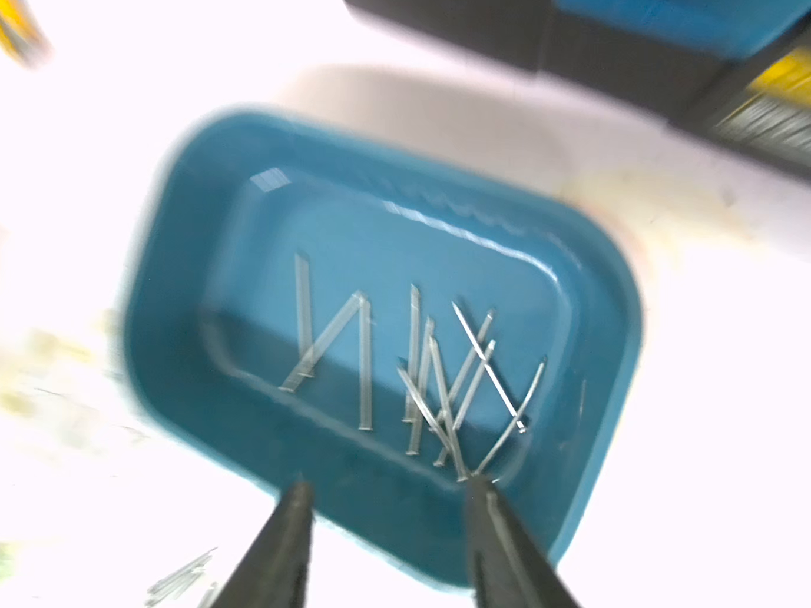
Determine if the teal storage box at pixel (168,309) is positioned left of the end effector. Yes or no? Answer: yes
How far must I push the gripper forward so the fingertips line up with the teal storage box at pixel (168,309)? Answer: 143 mm
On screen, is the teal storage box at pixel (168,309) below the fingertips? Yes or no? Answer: no
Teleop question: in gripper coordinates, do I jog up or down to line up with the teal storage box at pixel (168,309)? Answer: down
